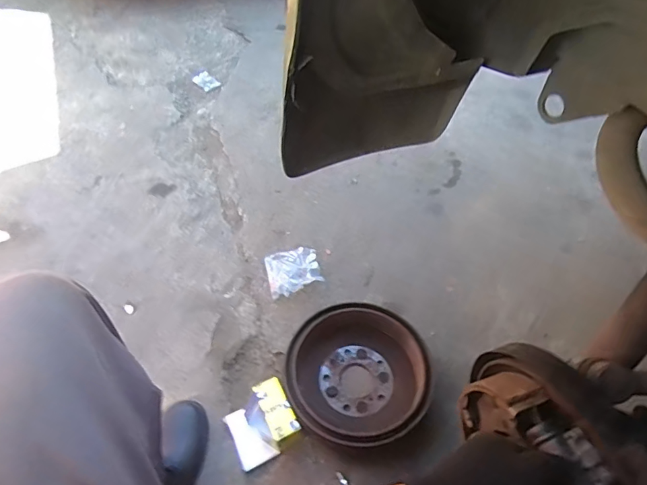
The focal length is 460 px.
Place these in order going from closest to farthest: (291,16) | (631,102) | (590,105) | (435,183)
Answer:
(291,16) → (631,102) → (590,105) → (435,183)

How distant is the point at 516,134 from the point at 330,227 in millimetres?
681

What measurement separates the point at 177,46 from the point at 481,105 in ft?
3.55

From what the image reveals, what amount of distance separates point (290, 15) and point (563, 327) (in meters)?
0.91

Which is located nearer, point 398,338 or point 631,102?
point 631,102

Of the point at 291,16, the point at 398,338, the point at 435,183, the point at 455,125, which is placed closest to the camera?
the point at 291,16

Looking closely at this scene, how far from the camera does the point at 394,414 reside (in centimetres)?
85.5

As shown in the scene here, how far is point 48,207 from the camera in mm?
1176

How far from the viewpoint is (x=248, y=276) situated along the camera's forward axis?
1043 millimetres

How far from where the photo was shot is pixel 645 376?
0.43 meters

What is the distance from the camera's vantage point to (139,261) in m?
1.07

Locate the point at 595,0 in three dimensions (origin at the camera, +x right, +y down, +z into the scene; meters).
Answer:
(0.272, -0.242, 0.450)

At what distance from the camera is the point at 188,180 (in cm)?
121.9

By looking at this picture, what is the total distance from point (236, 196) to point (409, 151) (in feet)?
1.69

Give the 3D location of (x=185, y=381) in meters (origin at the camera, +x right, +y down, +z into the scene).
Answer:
(-0.263, 0.263, 0.885)

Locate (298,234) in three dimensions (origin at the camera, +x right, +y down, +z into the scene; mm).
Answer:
(-60, -20, 1112)

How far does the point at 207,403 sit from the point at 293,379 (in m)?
0.16

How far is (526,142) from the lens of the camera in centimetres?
134.9

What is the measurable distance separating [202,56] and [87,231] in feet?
2.71

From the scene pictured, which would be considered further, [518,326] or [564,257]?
[564,257]

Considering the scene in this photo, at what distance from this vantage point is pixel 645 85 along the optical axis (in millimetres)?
462

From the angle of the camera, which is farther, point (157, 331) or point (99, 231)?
point (99, 231)
